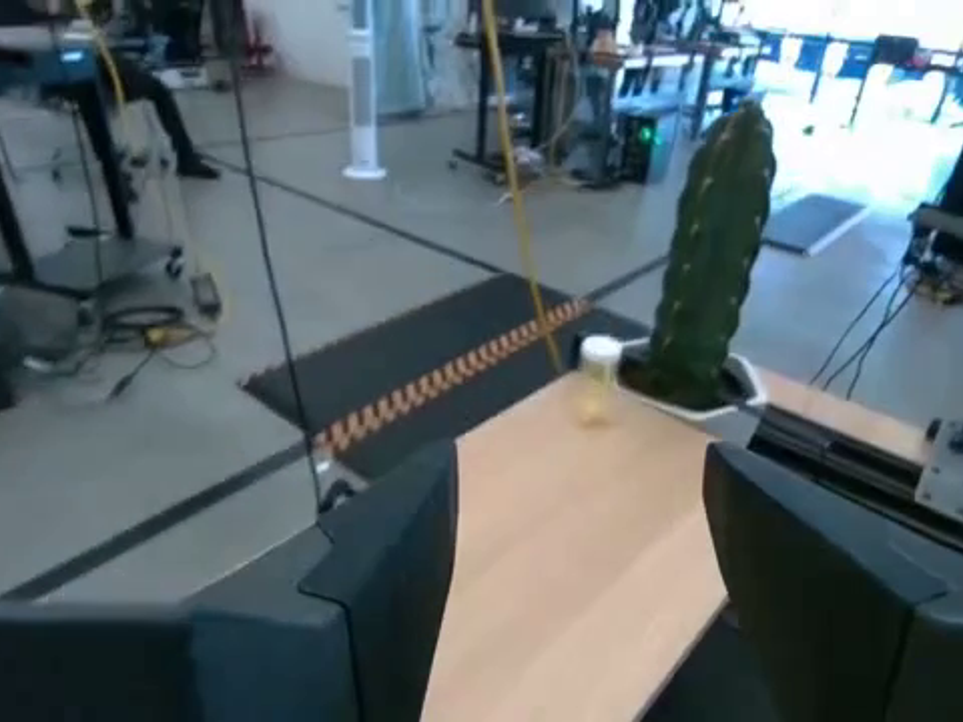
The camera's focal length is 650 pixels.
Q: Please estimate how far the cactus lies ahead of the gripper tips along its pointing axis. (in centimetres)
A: about 39.6 cm
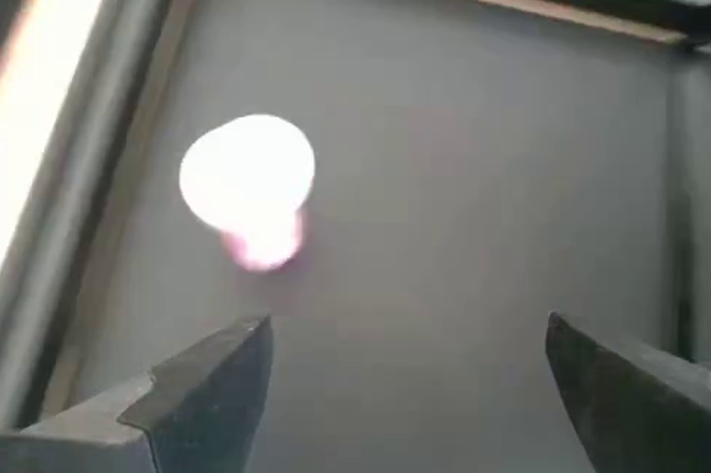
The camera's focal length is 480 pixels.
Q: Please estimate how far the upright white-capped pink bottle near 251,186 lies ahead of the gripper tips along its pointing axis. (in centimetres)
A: about 1.4 cm
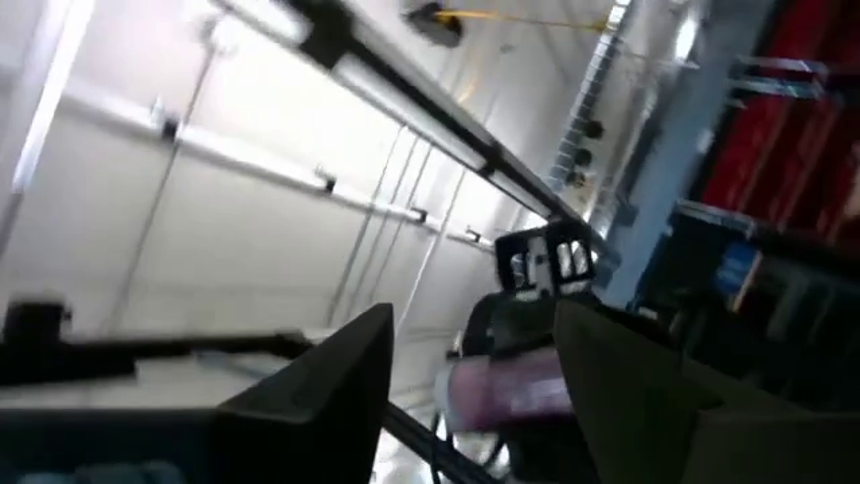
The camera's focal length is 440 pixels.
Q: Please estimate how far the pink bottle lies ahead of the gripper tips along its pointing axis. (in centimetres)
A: about 3.8 cm
